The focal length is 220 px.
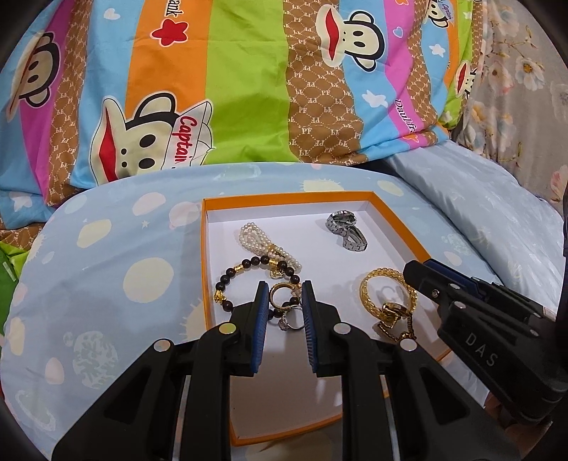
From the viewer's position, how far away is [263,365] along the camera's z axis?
129 mm

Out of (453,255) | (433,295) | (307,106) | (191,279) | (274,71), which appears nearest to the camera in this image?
(433,295)

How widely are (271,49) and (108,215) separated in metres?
0.376

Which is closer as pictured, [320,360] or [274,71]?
[320,360]

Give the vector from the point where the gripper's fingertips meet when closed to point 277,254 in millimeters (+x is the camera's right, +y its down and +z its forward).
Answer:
(-6, -14, 59)

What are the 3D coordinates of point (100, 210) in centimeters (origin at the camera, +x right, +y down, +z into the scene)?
(-24.1, -2.6, 21.2)

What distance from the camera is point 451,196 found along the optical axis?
0.292 metres

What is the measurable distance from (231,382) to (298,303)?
8.0 centimetres

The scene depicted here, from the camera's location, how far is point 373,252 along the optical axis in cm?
22.1

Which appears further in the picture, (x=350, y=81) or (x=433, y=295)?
(x=350, y=81)

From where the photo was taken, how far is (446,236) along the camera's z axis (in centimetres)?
26.4

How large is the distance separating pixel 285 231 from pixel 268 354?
0.414 ft

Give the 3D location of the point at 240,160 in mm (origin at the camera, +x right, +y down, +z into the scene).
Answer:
(-65, -105, 314)

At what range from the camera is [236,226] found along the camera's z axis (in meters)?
0.223

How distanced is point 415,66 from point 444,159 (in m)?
0.322

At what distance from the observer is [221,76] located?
0.282 metres

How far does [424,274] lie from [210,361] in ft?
0.451

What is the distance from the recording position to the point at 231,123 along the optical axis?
31.8 centimetres

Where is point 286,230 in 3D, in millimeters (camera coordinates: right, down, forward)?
(3, 0, 229)

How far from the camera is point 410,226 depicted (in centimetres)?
26.7

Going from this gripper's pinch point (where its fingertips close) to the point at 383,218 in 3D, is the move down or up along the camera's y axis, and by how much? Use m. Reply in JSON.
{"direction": "up", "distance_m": 0.050}

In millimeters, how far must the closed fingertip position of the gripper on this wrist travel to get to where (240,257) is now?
75

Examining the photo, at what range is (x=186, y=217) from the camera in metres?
0.223

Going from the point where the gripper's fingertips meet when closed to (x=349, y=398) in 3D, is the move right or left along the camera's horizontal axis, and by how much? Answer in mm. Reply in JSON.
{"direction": "right", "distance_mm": 18}

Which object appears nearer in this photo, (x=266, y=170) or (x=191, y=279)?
(x=191, y=279)

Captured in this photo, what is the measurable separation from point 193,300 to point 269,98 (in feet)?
1.071

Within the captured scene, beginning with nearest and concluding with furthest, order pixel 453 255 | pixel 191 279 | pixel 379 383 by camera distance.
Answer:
pixel 379 383 < pixel 191 279 < pixel 453 255
